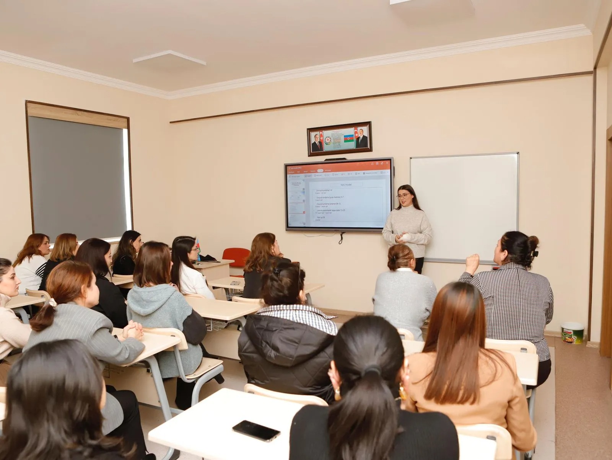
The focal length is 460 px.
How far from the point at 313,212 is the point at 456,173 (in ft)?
5.86

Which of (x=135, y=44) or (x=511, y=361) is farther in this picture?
(x=135, y=44)

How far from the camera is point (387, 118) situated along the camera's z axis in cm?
529

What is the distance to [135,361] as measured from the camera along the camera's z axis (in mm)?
2213

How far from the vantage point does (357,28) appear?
441 centimetres

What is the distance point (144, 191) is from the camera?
652 centimetres

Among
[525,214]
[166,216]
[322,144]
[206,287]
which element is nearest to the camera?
[206,287]

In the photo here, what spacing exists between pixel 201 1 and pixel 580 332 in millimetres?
4524

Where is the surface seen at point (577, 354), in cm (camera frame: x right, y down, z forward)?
(243, 111, 413)

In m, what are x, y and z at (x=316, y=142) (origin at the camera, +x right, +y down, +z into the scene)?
(0.13, -1.07, 5.70)

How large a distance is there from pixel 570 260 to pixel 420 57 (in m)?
2.60

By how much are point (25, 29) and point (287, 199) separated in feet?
10.7

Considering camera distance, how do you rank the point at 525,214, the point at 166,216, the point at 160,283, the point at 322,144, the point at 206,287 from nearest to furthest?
the point at 160,283, the point at 206,287, the point at 525,214, the point at 322,144, the point at 166,216

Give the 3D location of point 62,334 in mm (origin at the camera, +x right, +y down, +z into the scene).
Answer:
(-1062, 454, 2016)

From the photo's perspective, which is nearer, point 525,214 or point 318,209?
point 525,214

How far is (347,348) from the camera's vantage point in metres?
1.14

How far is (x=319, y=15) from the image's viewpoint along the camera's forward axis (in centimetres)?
409

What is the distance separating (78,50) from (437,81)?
386 centimetres

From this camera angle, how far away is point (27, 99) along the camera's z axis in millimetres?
5160

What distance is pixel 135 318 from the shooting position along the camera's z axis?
292 centimetres

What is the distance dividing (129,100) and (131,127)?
0.37 m

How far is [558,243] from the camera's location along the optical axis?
4.57 meters

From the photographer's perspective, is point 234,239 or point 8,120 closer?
point 8,120
